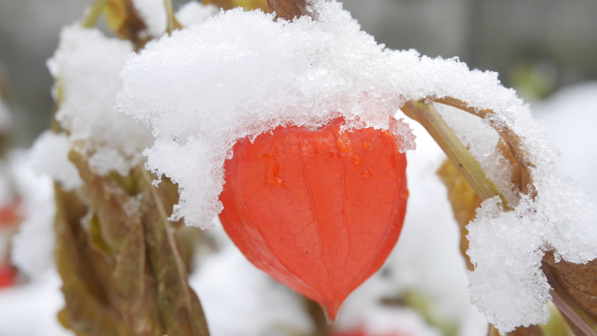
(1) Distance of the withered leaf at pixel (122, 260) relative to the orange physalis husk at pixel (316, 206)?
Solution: Approximately 71 millimeters.
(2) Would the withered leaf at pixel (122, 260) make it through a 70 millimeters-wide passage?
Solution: Yes.
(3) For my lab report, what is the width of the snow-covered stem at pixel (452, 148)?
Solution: 5 millimeters wide.
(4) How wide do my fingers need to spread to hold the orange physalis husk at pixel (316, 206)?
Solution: My estimate is 44 millimeters.
